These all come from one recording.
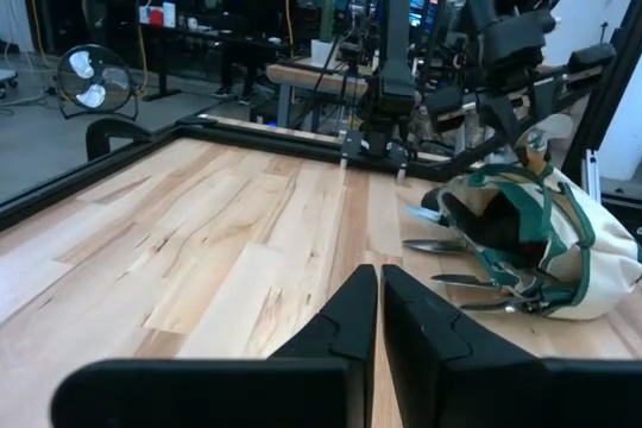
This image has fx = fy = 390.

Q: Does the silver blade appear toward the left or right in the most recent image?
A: Right.
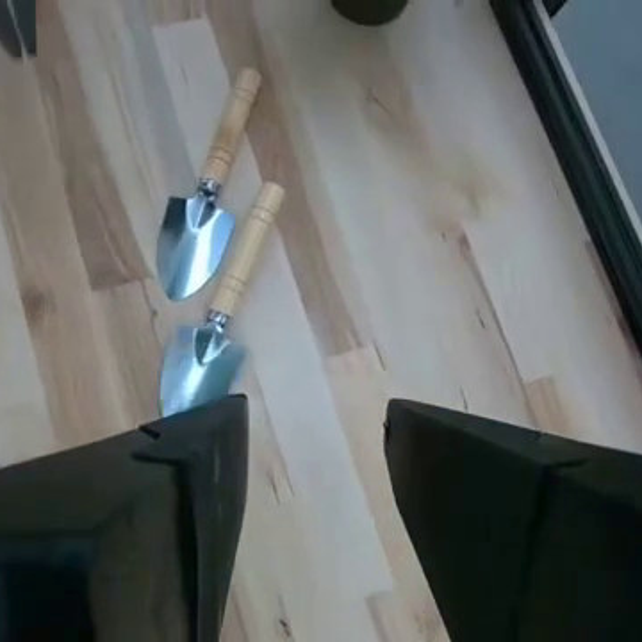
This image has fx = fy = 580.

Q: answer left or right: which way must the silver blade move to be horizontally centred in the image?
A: Right.
